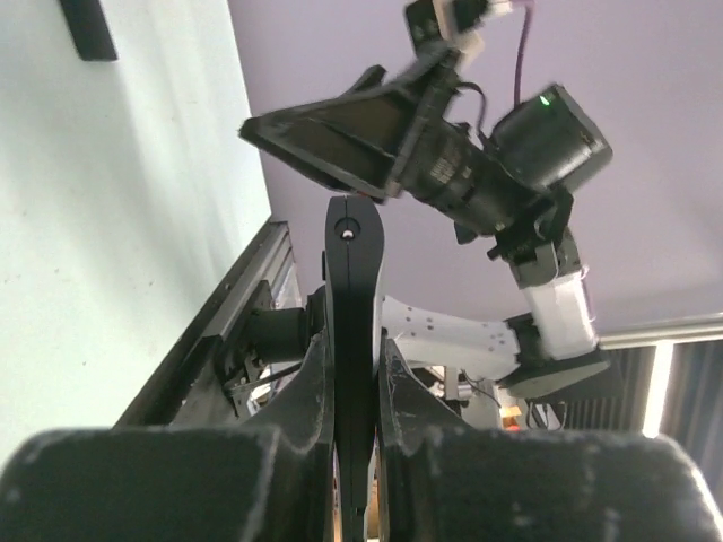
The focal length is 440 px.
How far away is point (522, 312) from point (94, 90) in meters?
0.79

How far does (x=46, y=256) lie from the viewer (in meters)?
0.22

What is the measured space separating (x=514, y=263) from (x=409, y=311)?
158 millimetres

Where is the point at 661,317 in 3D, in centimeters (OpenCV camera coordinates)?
(58.5, 8.5, 86.4)

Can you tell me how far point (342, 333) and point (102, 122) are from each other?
269 millimetres

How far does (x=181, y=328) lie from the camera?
35.9 cm

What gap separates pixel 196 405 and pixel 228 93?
38.1 centimetres

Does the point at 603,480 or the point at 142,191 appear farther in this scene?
the point at 142,191

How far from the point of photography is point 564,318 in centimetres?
47.5

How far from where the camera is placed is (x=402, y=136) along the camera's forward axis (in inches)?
10.54

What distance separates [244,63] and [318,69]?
0.11m

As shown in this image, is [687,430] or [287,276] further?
[687,430]

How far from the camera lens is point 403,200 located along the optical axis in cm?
77.0

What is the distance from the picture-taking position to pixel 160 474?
0.115 ft

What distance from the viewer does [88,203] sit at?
0.26m

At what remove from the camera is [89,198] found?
25.8cm

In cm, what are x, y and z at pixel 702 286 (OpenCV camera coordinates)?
(64.2, 2.2, 83.3)

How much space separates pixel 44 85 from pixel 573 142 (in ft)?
1.03

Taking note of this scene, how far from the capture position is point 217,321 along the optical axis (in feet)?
1.48

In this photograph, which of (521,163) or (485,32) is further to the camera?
(485,32)

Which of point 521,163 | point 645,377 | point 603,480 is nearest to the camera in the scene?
point 603,480

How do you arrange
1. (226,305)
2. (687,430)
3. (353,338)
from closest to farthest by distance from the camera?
(353,338) < (226,305) < (687,430)

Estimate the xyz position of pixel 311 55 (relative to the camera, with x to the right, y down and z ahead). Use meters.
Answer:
(-0.083, -0.333, 0.668)
